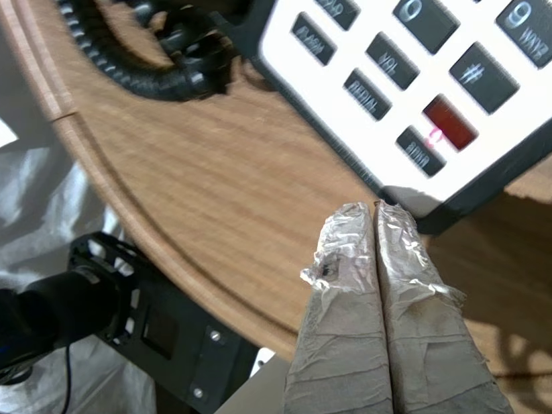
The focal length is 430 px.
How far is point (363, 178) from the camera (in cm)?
13.5
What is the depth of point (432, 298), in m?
0.094
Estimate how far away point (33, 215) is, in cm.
61.3
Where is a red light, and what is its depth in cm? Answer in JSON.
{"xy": [458, 133], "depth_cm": 10.9}
